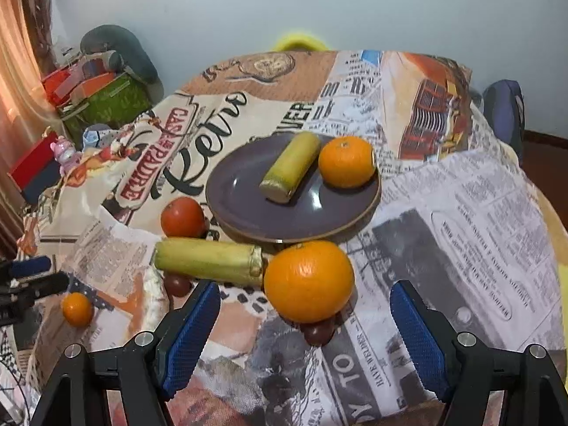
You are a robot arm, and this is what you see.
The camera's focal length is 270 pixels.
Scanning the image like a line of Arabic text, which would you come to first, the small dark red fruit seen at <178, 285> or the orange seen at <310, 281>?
the orange
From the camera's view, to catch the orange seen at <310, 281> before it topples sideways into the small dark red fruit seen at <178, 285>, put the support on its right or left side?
left
